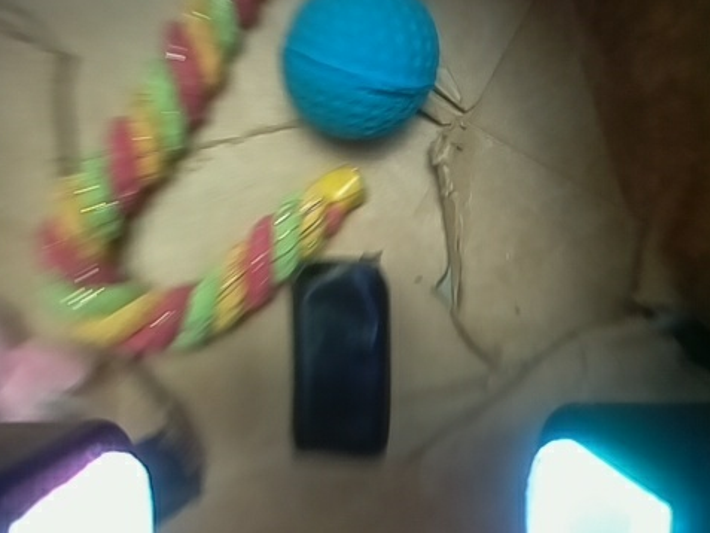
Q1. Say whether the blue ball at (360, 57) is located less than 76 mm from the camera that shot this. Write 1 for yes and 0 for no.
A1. 0

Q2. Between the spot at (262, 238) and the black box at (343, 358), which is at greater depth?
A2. spot at (262, 238)

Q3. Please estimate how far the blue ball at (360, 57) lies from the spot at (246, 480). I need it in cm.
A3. 12.4

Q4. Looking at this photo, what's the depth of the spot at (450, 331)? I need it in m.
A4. 0.152

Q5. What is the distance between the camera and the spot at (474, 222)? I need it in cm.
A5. 14.8

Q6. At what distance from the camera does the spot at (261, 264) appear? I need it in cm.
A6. 13.5

